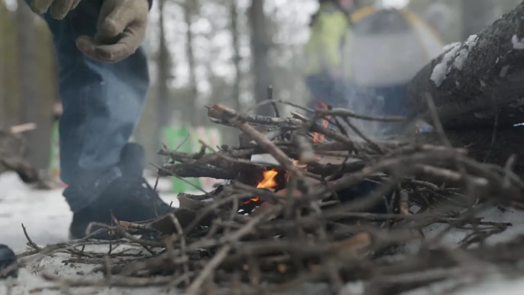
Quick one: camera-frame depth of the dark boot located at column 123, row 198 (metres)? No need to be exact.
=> 1.63 m
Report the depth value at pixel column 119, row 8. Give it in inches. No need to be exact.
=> 59 in
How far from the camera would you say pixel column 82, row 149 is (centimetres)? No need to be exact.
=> 170 cm
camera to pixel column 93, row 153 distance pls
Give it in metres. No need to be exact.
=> 1.70 m
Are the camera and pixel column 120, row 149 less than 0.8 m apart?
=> No
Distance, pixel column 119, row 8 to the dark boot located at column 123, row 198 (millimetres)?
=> 454 mm
